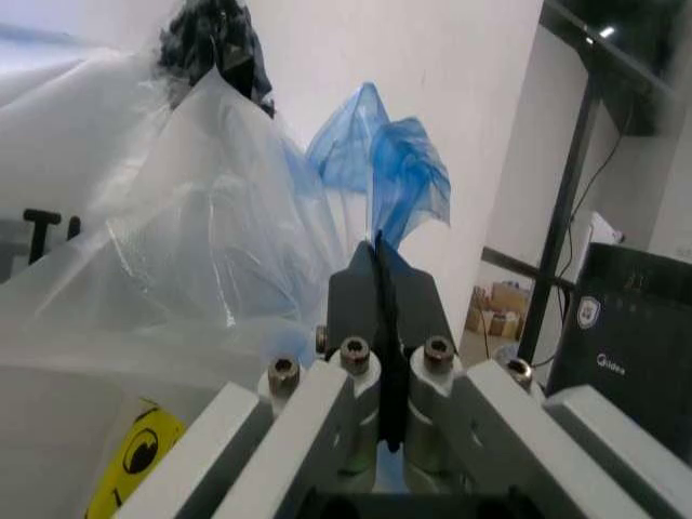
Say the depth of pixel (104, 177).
0.229 m.
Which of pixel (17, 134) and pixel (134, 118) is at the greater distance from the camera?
Pixel (134, 118).
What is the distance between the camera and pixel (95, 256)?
0.219 m.
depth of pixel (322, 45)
0.353 m.
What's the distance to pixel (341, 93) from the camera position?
0.376 m.
